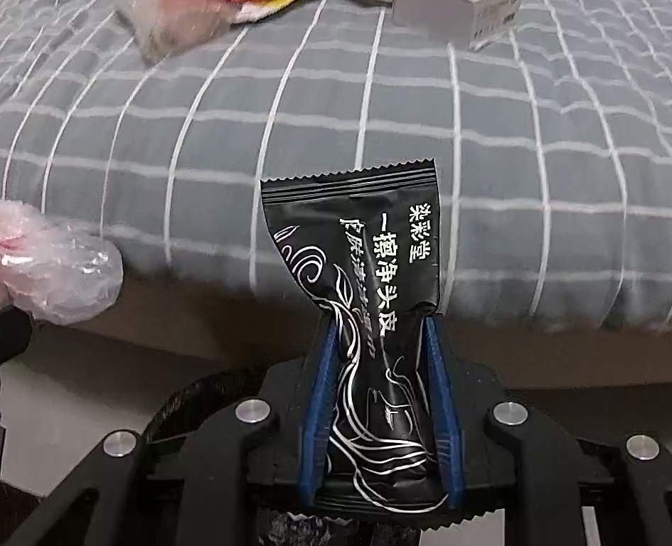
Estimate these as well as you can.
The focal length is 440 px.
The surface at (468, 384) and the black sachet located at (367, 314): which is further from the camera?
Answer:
the black sachet located at (367, 314)
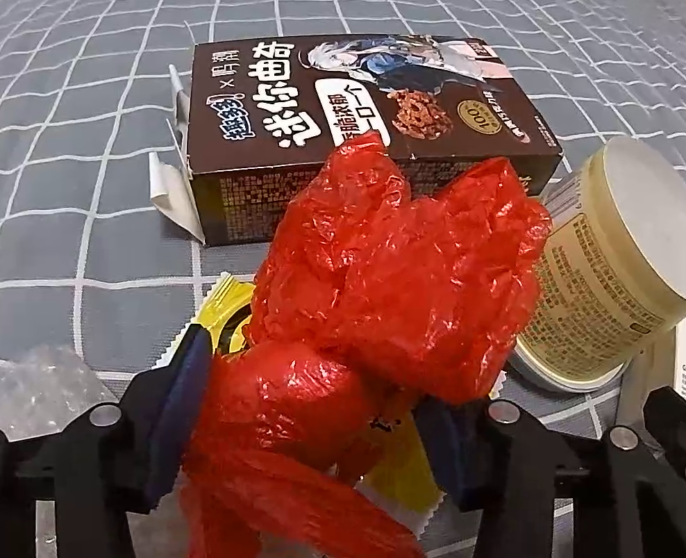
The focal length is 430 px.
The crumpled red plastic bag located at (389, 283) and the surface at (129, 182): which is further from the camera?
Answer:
the surface at (129, 182)
